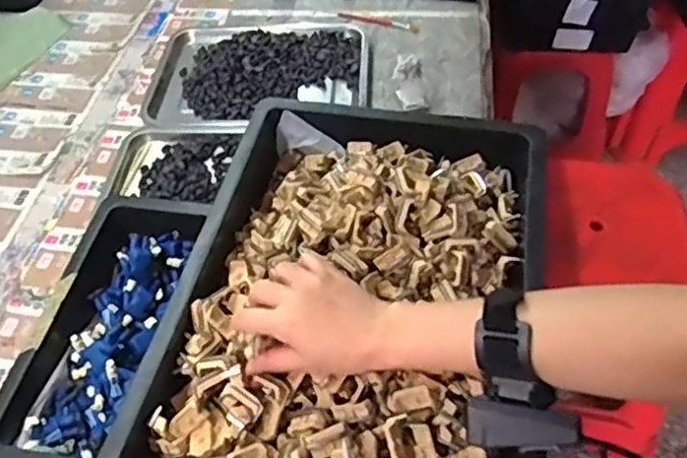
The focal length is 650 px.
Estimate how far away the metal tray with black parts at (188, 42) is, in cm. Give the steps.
Opposite edges: (151, 81), (370, 68)
True size ≈ 36.6 cm
Apparent size = √((370 − 151)² + (81 − 68)²) = 219 px
Depth = focal length × true size / apparent size = 650 × 36.6 / 219 = 108.6 cm
